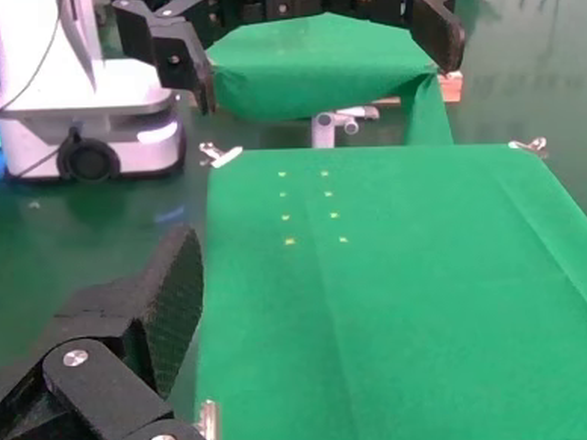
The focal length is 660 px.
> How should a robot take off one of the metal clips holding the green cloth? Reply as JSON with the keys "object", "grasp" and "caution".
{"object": "metal clip at the edge of the green cloth", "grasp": "pinch the clip firmly and open it before lifting it away", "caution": "do not pull while it is still gripping, or the cloth may be dragged along"}
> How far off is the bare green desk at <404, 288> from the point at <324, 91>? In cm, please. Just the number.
92
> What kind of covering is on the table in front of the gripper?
The table is covered with a green cloth that is held at its edges by metal clips.
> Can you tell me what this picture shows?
Black gripper parts frame a green-covered table with two rows of small pale marks on it, with another green-draped surface and a white wheeled machine behind.
